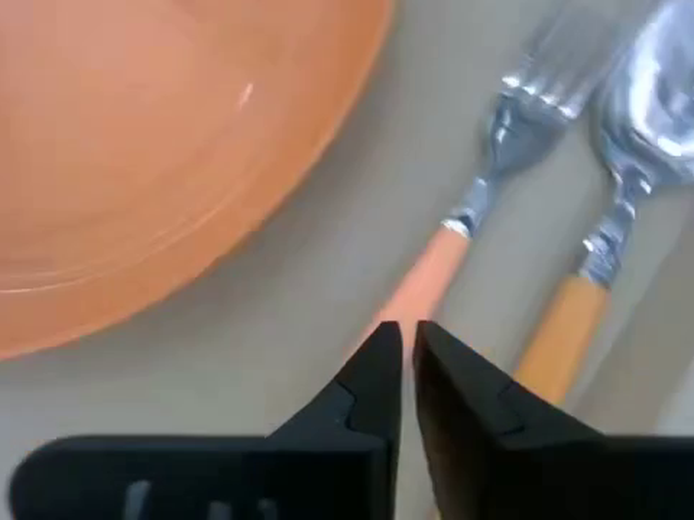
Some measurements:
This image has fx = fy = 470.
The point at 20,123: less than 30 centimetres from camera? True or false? True
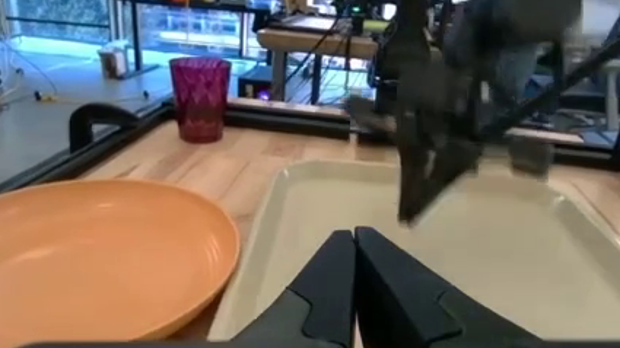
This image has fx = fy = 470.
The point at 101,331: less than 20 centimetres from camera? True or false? False
